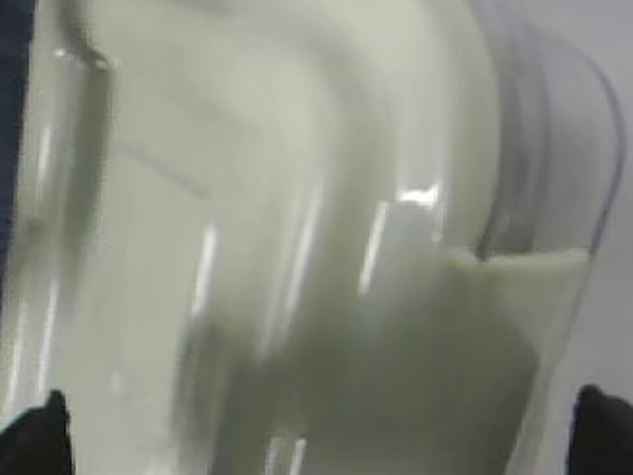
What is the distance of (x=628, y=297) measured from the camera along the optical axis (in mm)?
146

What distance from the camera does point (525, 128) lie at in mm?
111

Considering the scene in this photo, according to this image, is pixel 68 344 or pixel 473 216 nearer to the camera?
pixel 473 216

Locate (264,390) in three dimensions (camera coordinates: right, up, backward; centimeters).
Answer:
(-0.6, -1.8, -11.3)

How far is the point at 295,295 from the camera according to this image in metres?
0.11

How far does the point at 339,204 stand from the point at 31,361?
0.253ft

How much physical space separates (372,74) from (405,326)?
0.092 feet

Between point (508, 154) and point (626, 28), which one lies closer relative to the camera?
point (508, 154)

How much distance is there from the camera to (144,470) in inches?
5.34

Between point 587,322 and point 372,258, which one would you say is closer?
point 372,258

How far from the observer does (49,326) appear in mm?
153

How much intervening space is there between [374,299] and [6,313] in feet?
0.27

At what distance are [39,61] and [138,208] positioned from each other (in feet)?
0.10

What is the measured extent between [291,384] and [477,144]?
0.04 meters

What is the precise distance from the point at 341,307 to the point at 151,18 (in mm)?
48

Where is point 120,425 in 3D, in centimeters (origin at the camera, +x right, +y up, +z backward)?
(-2.9, -2.8, -14.0)

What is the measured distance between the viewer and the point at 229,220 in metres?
0.12

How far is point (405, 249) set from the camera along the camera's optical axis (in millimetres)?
103

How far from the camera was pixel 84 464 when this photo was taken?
0.15 metres

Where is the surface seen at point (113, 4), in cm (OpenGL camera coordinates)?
(-2.8, 3.2, -13.2)

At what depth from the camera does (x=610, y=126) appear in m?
0.15
